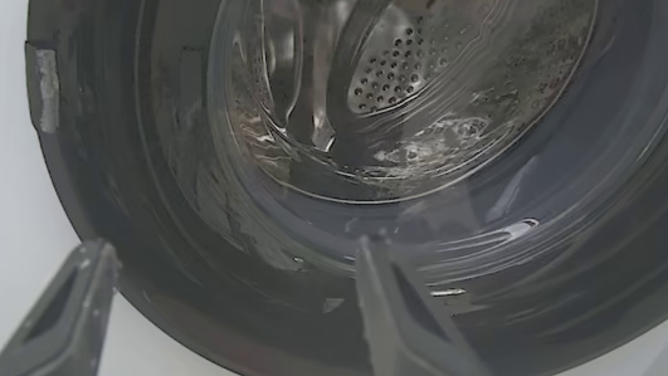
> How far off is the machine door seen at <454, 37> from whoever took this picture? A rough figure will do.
45 cm.
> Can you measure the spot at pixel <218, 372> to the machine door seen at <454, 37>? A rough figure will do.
33 cm.
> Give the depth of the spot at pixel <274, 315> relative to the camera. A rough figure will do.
45 cm.
